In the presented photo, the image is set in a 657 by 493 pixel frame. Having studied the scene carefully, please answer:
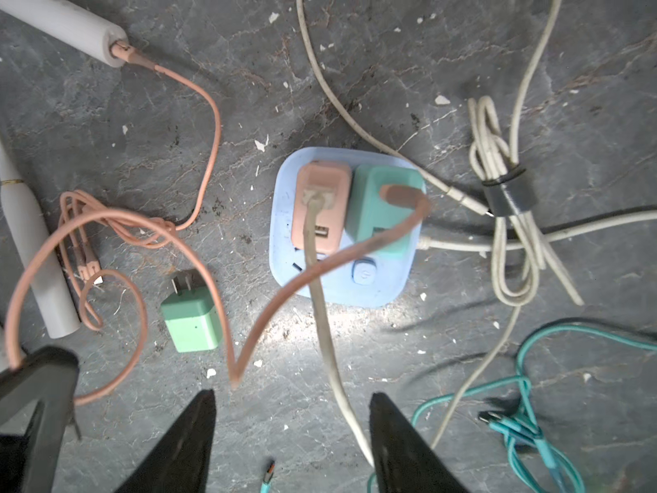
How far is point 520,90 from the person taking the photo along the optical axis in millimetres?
175

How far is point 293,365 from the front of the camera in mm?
250

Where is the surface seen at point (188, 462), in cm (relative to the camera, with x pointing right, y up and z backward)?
(-3.3, -4.8, -6.2)

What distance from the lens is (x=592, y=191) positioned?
0.667 ft

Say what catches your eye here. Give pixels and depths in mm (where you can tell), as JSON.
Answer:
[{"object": "teal adapter", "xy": [380, 213], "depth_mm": 137}, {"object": "pink adapter", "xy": [334, 219], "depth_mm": 136}, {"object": "blue power strip", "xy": [380, 281], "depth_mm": 191}, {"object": "loose green adapter", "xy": [191, 323], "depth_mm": 213}, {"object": "bundled white cable", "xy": [500, 261]}]

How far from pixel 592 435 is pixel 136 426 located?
0.431 m

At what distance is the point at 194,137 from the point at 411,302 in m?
0.207

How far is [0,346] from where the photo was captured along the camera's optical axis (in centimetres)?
24.5

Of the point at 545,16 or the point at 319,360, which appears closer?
the point at 545,16

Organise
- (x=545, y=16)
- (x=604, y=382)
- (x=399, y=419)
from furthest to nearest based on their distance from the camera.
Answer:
1. (x=604, y=382)
2. (x=545, y=16)
3. (x=399, y=419)

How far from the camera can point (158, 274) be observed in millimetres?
232

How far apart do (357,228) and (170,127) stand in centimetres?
16.6

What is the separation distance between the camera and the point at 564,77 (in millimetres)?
186

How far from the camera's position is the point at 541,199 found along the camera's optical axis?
206 mm

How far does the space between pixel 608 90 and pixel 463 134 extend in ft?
0.263

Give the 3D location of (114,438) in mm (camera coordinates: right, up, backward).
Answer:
(-247, -207, -290)

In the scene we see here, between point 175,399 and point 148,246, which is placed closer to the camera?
point 148,246

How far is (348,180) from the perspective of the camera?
13.7 cm
